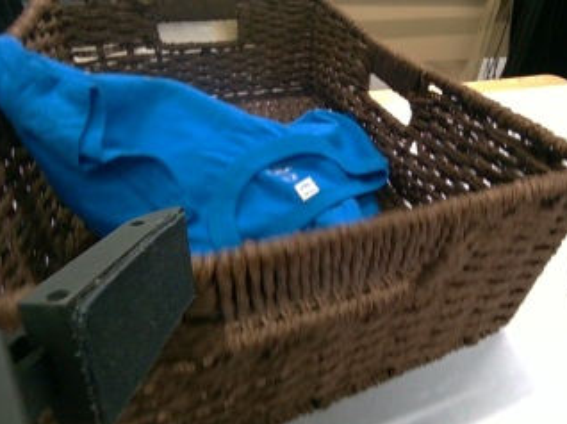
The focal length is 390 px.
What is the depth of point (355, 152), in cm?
32.6
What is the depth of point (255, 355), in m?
0.15
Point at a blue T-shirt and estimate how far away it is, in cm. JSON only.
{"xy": [168, 161], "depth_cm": 24.5}
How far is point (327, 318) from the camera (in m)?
0.15
